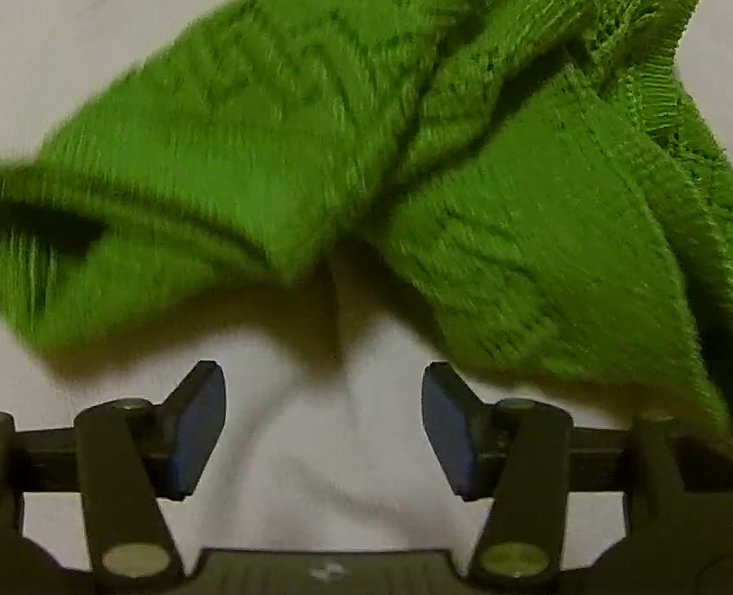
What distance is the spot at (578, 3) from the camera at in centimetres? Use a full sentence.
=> The distance from the camera to the spot at (578, 3) is 25.5 centimetres.
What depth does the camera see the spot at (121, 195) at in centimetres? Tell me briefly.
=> The camera depth at the spot at (121, 195) is 26.9 centimetres.
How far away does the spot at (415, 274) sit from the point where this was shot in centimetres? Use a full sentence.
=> From the look of it, the spot at (415, 274) is 26.9 centimetres from the camera.
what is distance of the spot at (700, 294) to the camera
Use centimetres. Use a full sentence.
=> From the look of it, the spot at (700, 294) is 24.2 centimetres from the camera.
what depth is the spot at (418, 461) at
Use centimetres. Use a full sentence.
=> From where the picture was taken, the spot at (418, 461) is about 31.0 centimetres away.
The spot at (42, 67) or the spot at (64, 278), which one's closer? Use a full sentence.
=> Out of the spot at (64, 278) and the spot at (42, 67), closest to the camera is the spot at (64, 278).
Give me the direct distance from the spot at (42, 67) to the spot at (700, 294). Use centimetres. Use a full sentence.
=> The spot at (42, 67) and the spot at (700, 294) are 40.5 centimetres apart.
